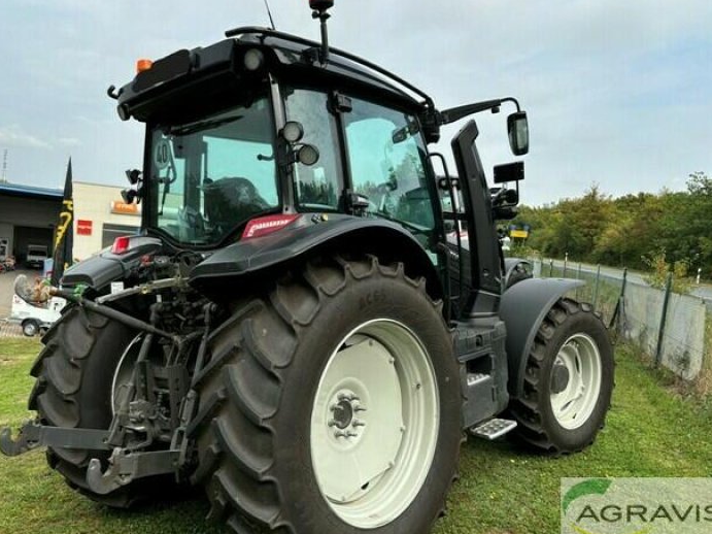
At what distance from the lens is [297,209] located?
2.76 meters

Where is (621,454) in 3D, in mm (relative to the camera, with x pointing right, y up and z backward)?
(2005, -1412, -4272)

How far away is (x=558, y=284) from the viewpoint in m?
4.52

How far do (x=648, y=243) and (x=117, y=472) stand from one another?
156ft

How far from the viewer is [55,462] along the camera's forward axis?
10.2 ft

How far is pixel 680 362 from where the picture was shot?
22.8 ft

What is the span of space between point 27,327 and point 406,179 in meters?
16.0

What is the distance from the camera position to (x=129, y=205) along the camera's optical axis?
388cm

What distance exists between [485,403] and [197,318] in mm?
1918

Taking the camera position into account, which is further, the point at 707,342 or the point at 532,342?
the point at 707,342

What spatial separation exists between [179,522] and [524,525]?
1.92 metres

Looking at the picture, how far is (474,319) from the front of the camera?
407cm

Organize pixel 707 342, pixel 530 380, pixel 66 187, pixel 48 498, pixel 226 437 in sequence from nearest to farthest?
pixel 226 437 < pixel 48 498 < pixel 530 380 < pixel 707 342 < pixel 66 187

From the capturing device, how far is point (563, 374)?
437 cm

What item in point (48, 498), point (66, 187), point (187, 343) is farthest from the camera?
point (66, 187)

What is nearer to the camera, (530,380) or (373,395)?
(373,395)

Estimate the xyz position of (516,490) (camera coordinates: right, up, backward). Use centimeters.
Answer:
(101, -141, -356)

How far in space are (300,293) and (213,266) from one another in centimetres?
37

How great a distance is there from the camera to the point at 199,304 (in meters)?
2.89

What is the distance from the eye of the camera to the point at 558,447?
13.6 feet

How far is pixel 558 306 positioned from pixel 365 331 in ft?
7.31

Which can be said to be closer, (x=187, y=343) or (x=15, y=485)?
(x=187, y=343)

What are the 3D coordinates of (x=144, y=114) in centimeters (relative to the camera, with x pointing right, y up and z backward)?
(-126, 90, -336)
